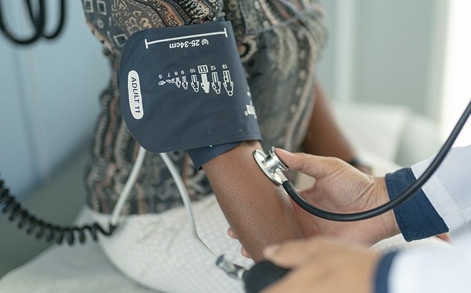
From this photo, how wide is the blood pressure cuff seen at (186, 88)? (in inches) Reply in plain English. Answer: The physical width of the blood pressure cuff seen at (186, 88) comes out to 6.2 in.
Estimate the distance that separates the stethoscope chest piece seen at (270, 165) and the navy blue cuff seen at (413, 208). (in inches) Reply in plain English. Answer: The distance from the stethoscope chest piece seen at (270, 165) to the navy blue cuff seen at (413, 208) is 6.7 in.
please estimate depth for the stethoscope chest piece
(in inches) Reply in plain English. Answer: The stethoscope chest piece lies at roughly 40.0 in from the camera.
Give the true size of the stethoscope chest piece along its longest axis. (in inches) Reply in plain English. Answer: In the real world, the longest dimension of the stethoscope chest piece is about 1.8 in.
